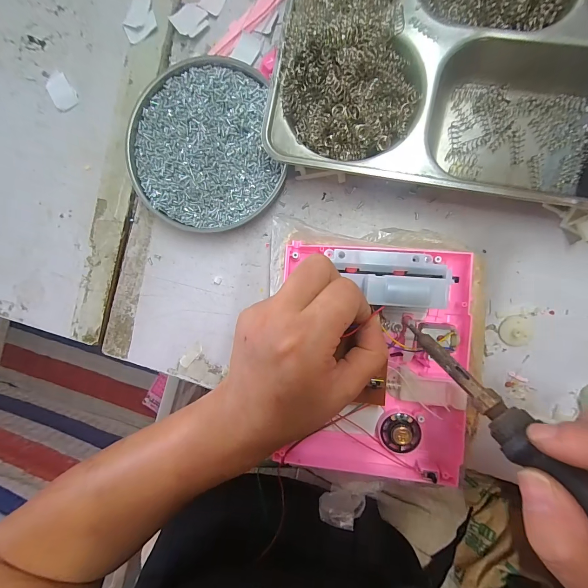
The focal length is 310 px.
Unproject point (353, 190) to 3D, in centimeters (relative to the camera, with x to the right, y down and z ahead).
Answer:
(5.0, -8.7, 26.1)

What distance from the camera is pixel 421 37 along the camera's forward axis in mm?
214

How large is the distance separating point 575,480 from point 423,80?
0.245 metres

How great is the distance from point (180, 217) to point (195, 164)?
1.82 inches

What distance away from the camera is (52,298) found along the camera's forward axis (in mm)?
291

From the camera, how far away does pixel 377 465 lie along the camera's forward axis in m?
0.228

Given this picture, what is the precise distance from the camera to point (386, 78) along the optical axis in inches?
8.60

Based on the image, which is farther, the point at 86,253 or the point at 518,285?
the point at 86,253

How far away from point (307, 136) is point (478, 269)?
0.156 metres

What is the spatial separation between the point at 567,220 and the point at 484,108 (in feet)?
0.355

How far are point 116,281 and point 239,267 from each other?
11.8 cm

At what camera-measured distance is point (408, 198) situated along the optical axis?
0.256 m

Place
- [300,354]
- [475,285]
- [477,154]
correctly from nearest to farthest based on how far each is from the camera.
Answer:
1. [300,354]
2. [475,285]
3. [477,154]

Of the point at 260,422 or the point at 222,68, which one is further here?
the point at 222,68

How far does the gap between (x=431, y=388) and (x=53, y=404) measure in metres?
1.250

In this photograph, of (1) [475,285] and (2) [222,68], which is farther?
(2) [222,68]

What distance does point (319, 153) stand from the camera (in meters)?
0.227

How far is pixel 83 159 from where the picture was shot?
0.283m

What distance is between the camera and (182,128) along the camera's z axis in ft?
0.850

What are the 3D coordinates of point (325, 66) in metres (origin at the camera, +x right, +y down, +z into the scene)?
(0.023, -0.161, 0.219)

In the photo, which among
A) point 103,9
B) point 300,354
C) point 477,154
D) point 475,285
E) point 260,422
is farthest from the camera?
point 103,9

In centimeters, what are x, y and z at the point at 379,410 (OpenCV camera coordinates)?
(6.5, 9.0, 23.7)

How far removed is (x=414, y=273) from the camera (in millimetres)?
212
